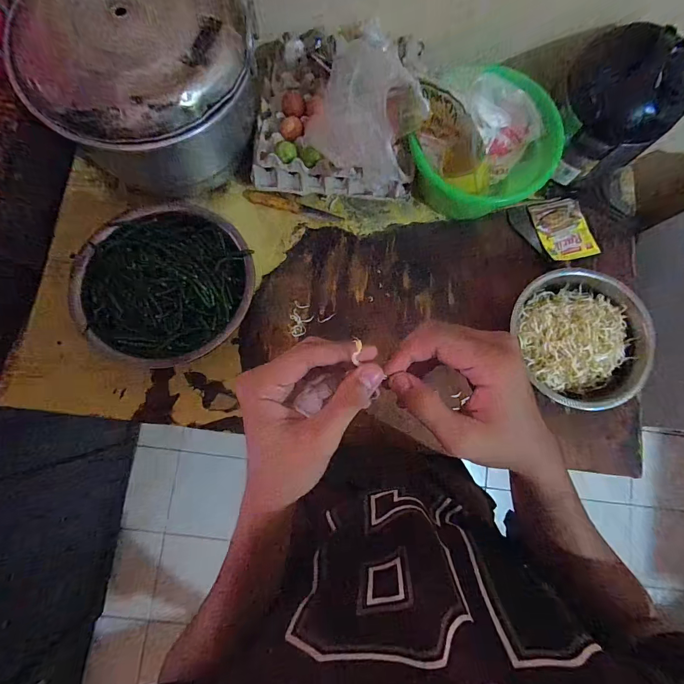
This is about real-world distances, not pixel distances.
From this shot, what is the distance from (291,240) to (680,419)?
118.1 centimetres

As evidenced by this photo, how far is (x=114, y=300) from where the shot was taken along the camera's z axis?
0.637m

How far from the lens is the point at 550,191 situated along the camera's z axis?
803mm

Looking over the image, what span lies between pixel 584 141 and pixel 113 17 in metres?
0.814

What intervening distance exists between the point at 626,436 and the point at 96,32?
1.144 m

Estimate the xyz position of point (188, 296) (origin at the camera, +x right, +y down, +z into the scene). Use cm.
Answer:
(-27.0, -8.0, 65.6)

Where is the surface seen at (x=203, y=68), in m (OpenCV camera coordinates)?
(-0.207, -0.409, 0.557)

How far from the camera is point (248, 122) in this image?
73.3 cm

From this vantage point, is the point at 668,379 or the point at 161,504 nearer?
the point at 668,379

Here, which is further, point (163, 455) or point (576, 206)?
point (163, 455)

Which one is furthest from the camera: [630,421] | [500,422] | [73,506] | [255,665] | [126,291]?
[73,506]

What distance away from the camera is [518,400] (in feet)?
0.801

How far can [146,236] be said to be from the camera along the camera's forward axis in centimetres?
65.9

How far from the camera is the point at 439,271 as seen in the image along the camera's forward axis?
0.791 m

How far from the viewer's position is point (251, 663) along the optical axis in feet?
0.978

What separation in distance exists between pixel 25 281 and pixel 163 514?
110.1 cm

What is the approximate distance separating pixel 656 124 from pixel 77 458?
4.943 ft

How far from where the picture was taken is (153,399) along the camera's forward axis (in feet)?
2.442

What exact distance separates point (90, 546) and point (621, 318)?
5.098 feet

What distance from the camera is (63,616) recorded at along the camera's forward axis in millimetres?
1150

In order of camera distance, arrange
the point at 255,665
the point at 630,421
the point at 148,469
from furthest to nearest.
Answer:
the point at 148,469 > the point at 630,421 > the point at 255,665

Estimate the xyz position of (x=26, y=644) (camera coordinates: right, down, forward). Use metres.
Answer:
(-0.838, 0.805, 0.992)
